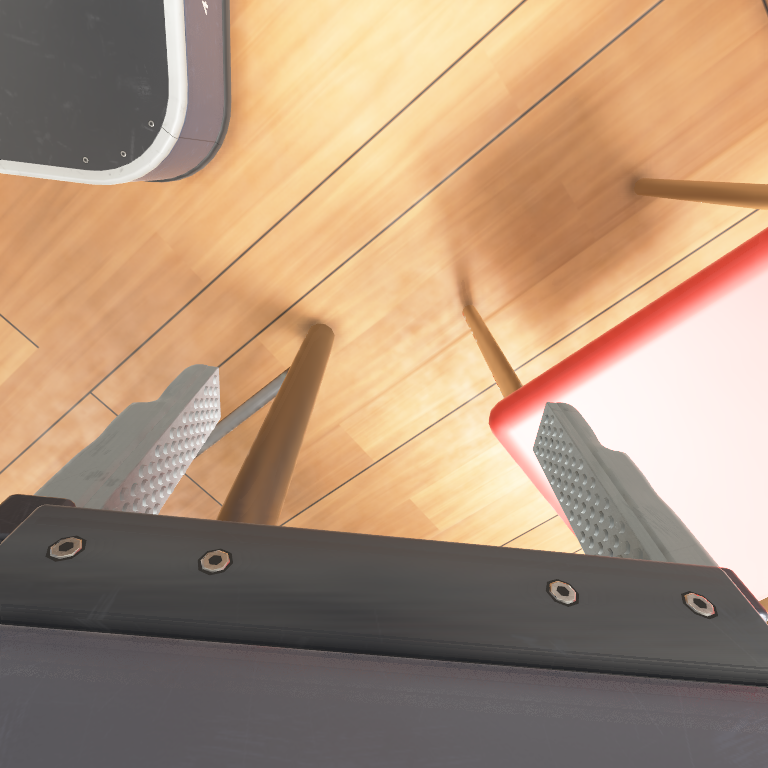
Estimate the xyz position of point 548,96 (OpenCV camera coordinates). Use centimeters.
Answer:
(27.2, -47.5, 78.1)

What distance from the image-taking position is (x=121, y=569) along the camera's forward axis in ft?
0.211

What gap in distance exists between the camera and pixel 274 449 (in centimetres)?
51.9

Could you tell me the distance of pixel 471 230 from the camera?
87.1cm

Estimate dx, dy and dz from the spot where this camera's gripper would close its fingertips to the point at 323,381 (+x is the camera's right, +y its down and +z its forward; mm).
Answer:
(-127, -14, 839)

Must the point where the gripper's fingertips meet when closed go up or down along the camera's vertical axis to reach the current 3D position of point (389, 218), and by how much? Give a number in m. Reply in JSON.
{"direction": "up", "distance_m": 0.311}

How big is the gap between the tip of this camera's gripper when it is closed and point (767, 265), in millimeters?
447

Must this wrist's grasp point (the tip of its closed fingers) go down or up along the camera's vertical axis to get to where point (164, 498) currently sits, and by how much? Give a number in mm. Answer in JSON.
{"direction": "down", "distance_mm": 21}

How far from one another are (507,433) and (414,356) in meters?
0.493

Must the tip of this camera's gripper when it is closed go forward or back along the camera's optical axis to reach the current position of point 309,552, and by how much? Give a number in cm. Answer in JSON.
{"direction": "back", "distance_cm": 9.3}

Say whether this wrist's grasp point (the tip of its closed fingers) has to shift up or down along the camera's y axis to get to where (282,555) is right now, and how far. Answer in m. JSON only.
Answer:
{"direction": "down", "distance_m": 0.016}

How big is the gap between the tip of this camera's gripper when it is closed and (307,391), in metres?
0.517

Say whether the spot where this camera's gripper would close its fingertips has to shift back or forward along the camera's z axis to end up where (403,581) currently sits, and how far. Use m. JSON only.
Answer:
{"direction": "back", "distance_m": 0.096}

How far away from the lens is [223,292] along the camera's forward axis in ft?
3.031

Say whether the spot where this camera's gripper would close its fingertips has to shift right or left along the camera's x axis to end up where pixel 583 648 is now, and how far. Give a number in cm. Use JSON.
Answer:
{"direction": "right", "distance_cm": 2.7}

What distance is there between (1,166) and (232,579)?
2.546 feet

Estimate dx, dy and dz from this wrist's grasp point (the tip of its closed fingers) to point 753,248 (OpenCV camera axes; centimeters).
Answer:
(33.8, -13.3, 26.9)

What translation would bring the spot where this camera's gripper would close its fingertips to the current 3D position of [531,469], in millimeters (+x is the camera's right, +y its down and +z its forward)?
(163, 85, 356)

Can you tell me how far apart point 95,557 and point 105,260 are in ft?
3.287

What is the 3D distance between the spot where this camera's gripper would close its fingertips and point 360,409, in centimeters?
86.9
